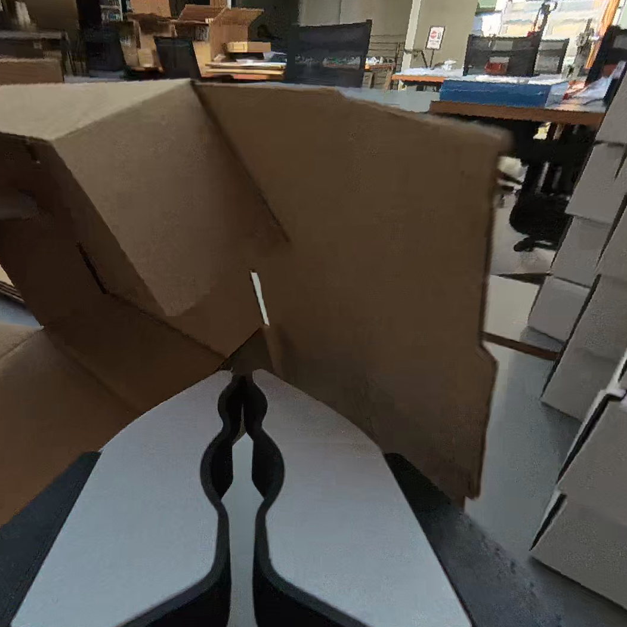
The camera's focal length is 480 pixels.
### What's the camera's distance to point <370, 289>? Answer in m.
0.107 m

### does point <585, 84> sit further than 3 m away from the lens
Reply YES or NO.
NO

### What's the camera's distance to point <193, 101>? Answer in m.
0.115 m

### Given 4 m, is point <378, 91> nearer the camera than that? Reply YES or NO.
YES

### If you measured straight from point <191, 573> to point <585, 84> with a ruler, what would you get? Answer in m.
2.476 m

